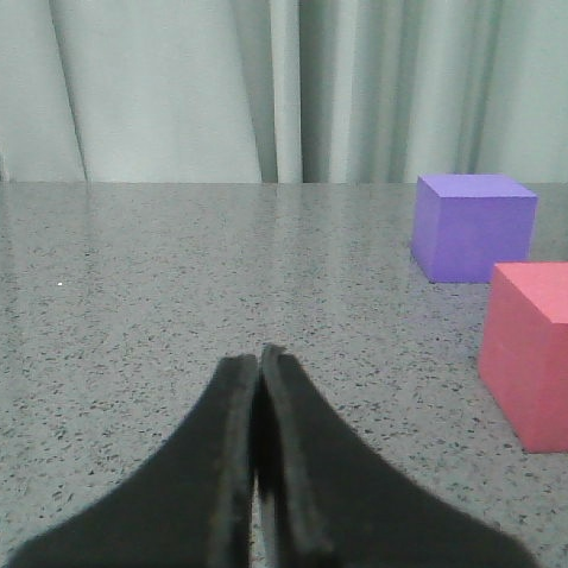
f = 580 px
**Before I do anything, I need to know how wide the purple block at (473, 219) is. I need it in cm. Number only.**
7.9

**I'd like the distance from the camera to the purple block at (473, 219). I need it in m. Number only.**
0.375

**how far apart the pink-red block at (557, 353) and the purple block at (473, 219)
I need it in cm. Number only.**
16.6

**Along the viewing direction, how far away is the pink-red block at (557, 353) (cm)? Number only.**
22.2

